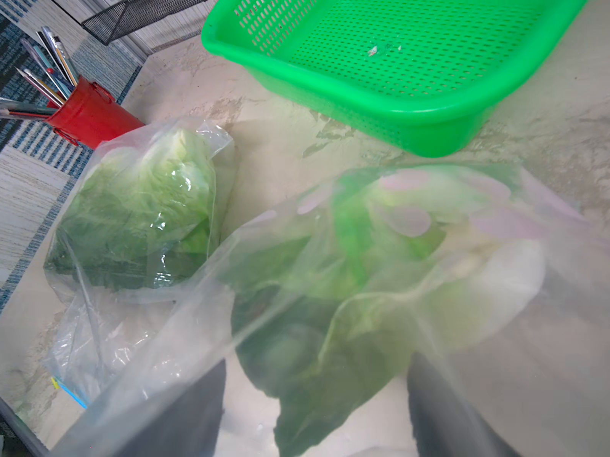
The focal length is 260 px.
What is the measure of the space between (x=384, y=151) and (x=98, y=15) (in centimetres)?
66.7

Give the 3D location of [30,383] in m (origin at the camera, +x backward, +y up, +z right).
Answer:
(-0.379, -0.202, -0.382)

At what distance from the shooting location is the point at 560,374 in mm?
145

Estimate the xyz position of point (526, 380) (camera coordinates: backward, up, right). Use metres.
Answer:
(-0.150, -0.086, 0.135)

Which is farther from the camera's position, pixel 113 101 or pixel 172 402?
pixel 113 101

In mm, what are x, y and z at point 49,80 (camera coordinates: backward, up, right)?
(-449, 232, -427)

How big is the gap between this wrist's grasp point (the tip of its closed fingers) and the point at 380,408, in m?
0.12

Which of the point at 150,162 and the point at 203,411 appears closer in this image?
the point at 203,411

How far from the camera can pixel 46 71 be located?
1.458ft

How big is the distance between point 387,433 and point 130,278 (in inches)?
9.47

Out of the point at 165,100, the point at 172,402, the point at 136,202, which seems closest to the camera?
the point at 172,402

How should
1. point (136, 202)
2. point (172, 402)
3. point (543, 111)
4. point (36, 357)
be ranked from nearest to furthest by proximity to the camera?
point (172, 402) → point (543, 111) → point (136, 202) → point (36, 357)

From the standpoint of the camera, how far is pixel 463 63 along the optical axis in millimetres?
257

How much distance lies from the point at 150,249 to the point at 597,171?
36.4 centimetres

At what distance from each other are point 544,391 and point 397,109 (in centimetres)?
18.0

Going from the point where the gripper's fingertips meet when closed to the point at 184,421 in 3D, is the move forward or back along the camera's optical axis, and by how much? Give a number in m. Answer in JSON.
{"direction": "back", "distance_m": 0.027}

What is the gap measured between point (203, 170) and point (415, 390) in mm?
272

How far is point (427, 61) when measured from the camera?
0.912 ft

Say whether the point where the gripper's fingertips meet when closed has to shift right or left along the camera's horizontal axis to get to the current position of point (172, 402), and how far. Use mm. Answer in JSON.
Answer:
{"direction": "left", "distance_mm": 42}

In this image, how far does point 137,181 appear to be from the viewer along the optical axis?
0.894 ft

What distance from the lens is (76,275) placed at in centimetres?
25.8

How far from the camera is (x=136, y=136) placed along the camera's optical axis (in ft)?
1.06

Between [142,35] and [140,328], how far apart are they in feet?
2.50

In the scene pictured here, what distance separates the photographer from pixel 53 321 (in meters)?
0.41

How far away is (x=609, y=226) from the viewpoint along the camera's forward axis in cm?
16.2

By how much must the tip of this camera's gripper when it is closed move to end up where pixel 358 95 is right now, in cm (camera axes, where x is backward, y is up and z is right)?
(-8.2, 13.7, 3.3)

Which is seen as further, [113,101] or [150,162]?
[113,101]
